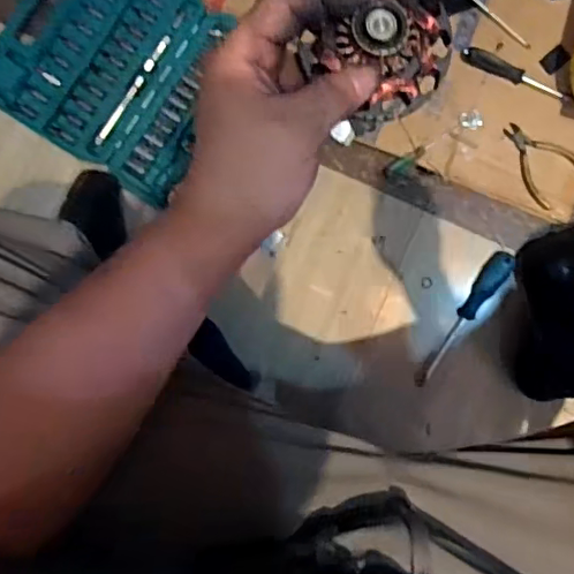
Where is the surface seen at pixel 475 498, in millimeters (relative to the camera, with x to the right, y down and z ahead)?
(132, 146, 443)

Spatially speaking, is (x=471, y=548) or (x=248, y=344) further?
(x=248, y=344)

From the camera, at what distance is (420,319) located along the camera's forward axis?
0.810 metres

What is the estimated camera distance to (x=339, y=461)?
452 mm

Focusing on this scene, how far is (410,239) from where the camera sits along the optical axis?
32.01 inches

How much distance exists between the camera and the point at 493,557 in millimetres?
423

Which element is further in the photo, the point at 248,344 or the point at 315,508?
the point at 248,344

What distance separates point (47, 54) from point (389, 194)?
0.469 meters

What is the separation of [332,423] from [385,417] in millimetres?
66

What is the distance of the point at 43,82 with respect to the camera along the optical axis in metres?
0.843

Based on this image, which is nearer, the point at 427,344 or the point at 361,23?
the point at 361,23

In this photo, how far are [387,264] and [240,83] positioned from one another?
0.542 meters

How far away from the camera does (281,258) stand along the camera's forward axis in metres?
0.825

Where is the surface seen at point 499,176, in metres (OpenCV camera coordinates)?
(0.275, -0.142, 0.792)

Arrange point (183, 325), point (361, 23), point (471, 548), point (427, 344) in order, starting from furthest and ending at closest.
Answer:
1. point (427, 344)
2. point (471, 548)
3. point (183, 325)
4. point (361, 23)

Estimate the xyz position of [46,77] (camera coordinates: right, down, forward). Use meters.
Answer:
(-0.294, -0.263, 0.842)

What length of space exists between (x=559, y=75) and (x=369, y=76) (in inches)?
23.44

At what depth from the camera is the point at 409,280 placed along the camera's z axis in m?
0.813

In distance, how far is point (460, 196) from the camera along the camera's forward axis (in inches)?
31.61

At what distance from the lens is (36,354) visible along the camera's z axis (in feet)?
1.094

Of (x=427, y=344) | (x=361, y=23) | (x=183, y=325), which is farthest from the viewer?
(x=427, y=344)

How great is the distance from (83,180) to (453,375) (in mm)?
507

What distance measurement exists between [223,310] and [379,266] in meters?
0.202
